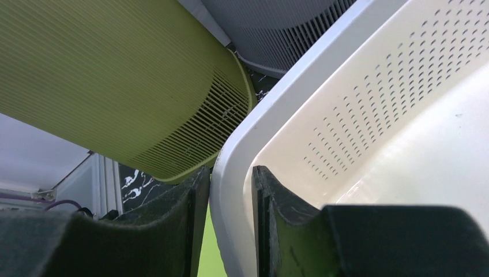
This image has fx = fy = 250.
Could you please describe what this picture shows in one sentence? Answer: A dark gripper is positioned around the rim of a cream perforated basket, with an olive-green slatted basket and a dark grey slatted object behind it.
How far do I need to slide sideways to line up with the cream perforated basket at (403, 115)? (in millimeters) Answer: 148 mm right.
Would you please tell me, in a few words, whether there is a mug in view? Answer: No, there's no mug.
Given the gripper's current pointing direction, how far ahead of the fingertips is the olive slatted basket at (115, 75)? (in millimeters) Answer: 137 mm.
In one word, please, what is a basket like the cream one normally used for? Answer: Storage
